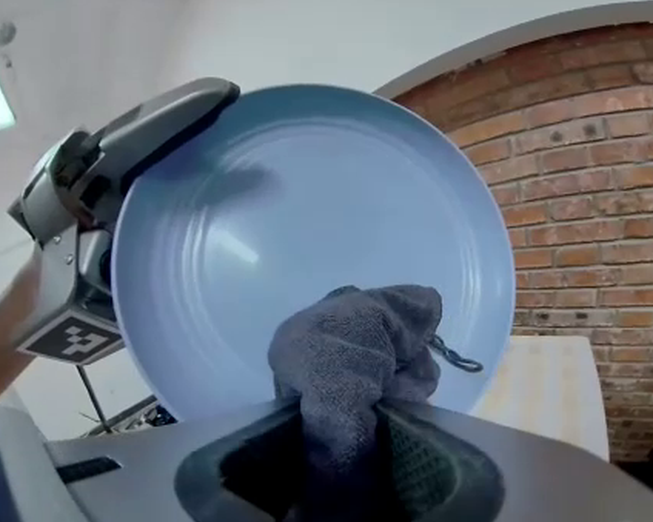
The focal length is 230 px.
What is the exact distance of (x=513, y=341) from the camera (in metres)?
0.485

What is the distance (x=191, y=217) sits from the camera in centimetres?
14.2

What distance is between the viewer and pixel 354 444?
7.3cm

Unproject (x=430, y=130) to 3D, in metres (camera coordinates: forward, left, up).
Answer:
(0.166, -0.082, 0.107)

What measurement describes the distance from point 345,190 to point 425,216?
7.1 centimetres

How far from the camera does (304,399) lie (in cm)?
8.5

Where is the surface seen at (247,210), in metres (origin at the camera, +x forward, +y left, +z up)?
(0.156, 0.055, 0.035)

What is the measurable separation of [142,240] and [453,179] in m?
0.233

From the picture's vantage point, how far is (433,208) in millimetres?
187

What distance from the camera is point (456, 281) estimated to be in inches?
7.03

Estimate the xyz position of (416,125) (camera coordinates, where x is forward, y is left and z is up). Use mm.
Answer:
(169, -72, 112)

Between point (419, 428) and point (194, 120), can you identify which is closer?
point (419, 428)

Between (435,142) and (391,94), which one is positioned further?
(391,94)

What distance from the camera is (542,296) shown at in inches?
20.47

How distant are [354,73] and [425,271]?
69.6 cm

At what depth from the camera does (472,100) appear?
1.684ft

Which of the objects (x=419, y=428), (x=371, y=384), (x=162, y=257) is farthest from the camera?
(x=162, y=257)

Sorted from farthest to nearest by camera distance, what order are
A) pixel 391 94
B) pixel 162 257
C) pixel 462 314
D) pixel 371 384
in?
pixel 391 94 → pixel 462 314 → pixel 162 257 → pixel 371 384

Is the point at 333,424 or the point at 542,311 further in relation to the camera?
the point at 542,311

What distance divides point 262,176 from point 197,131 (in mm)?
57

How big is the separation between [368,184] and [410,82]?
23.95 inches

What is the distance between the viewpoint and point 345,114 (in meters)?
0.176

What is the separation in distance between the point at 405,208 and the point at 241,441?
18.7 centimetres
